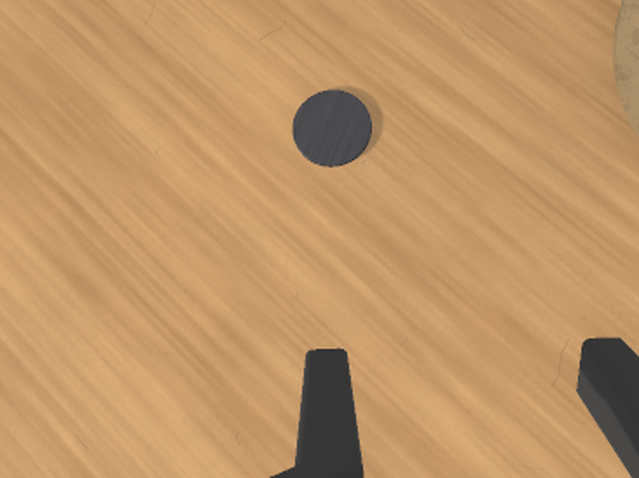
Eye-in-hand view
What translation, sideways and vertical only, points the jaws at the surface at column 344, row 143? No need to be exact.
left: 1 cm; up: 1 cm
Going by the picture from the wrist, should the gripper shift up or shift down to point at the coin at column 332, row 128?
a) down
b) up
b
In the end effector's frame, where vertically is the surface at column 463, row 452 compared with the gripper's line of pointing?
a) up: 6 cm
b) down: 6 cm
b
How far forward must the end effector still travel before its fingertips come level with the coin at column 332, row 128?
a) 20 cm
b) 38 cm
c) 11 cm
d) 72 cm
c
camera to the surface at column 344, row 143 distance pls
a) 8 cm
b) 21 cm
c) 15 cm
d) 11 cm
b
